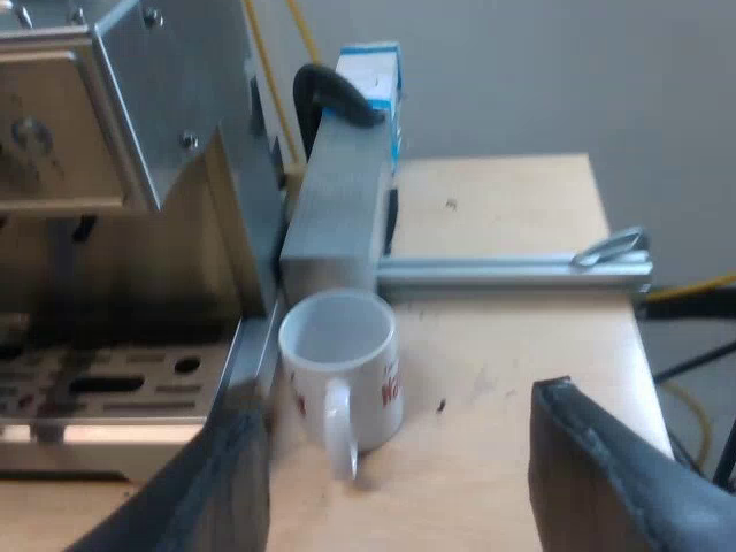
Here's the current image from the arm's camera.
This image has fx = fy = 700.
The true length of the mug, not its pixel size, is 13.5 centimetres.
From the look of it, the handle seen at (x=340, y=445) is 44.5 centimetres from the camera.
The breadth of the mug is about 7.6 centimetres.
